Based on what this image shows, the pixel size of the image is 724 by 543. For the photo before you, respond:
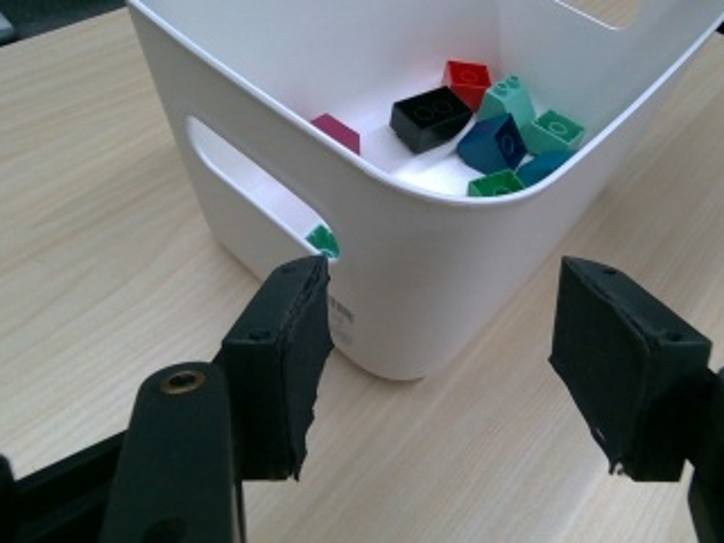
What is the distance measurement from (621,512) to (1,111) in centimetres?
44.2

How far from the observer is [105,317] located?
0.265 m

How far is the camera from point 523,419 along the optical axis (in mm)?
241

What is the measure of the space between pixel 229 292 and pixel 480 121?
20.3 cm

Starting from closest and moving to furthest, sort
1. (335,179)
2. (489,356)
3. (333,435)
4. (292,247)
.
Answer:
1. (335,179)
2. (292,247)
3. (333,435)
4. (489,356)

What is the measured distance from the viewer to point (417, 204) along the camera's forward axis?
0.128 meters

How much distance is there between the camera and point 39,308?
266 mm

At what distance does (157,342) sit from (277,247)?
0.293 feet

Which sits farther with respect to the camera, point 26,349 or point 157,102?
point 157,102

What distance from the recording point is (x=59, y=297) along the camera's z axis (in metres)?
0.270

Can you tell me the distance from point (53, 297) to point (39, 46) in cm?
23.8

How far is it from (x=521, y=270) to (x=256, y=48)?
178 millimetres

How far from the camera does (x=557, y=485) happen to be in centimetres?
22.4

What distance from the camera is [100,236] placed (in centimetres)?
29.4

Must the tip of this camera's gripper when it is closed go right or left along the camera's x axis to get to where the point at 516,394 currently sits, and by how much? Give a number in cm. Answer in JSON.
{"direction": "right", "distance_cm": 6.1}

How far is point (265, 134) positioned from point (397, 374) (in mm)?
126

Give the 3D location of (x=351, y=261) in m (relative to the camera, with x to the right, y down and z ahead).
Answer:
(-0.003, -0.003, 0.169)

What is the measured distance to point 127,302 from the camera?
0.271m

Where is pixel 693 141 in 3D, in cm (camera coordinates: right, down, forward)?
(26.9, -10.6, 37.5)

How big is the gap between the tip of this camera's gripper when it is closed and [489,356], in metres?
0.161

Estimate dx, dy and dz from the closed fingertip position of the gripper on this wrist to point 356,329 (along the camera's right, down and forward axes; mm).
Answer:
(-21, 17, 96)

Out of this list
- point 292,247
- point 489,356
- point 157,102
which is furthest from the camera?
point 157,102

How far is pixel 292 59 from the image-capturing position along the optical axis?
286 millimetres

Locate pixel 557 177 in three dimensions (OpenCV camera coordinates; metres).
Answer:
(0.054, -0.026, 0.132)

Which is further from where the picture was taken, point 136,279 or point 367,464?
point 136,279

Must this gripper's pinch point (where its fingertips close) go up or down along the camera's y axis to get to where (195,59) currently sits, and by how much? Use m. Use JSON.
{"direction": "up", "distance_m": 0.075}
